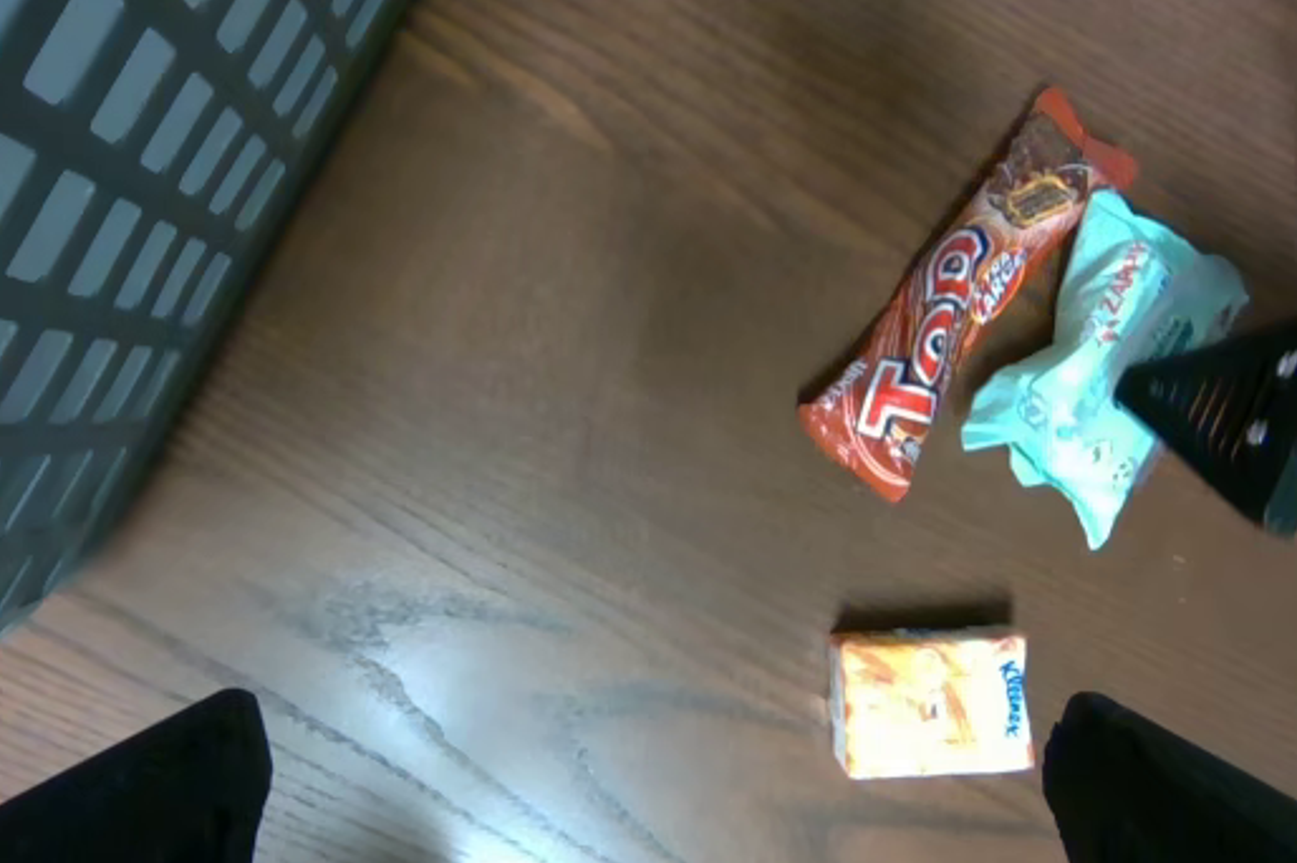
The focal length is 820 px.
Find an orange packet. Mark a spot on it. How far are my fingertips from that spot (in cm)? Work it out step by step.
Where the fingertips would meet: pixel (647, 739), depth: about 9.5 cm
Orange packet: pixel (869, 417), depth: about 31.4 cm
Forward = object depth - fingertip depth = 31.4 - 9.5 = 21.9 cm
Right of the fingertips: about 8.3 cm
Down from the fingertips: about -4.6 cm
Total distance = sqrt(forward^2 + right^2 + down^2) = sqrt(21.9^2 + 8.3^2 + (-4.6)^2) = 23.9 cm
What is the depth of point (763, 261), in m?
0.34
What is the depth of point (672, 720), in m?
0.33
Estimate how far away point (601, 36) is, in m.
0.33
